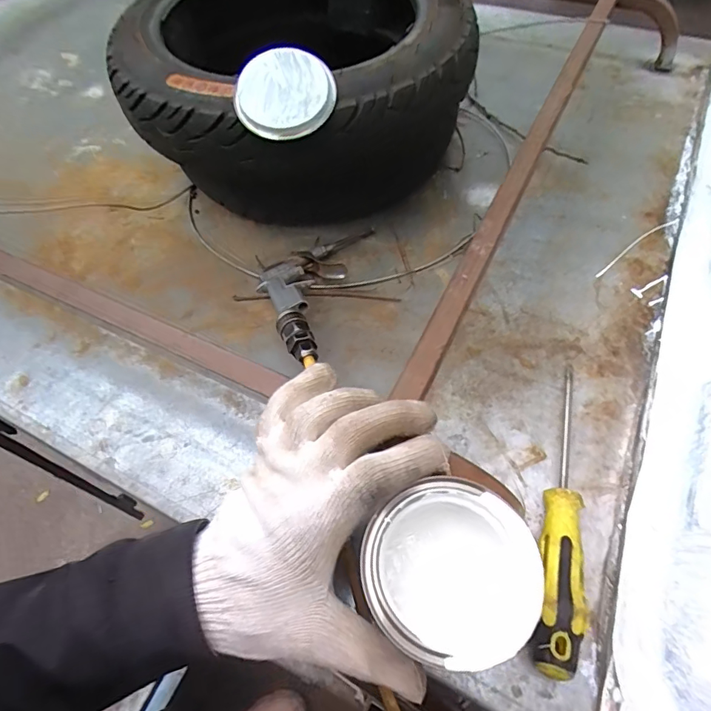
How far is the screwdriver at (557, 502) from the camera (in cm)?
32.7
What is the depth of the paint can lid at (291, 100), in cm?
36.9
